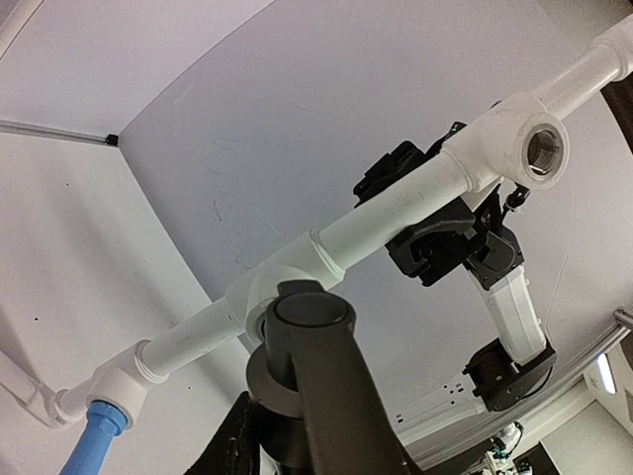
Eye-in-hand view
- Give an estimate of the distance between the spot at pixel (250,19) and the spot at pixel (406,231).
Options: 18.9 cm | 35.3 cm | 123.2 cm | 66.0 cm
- 66.0 cm
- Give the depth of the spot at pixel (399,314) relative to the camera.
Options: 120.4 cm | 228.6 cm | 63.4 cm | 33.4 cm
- 63.4 cm
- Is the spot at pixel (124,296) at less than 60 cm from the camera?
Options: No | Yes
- Yes
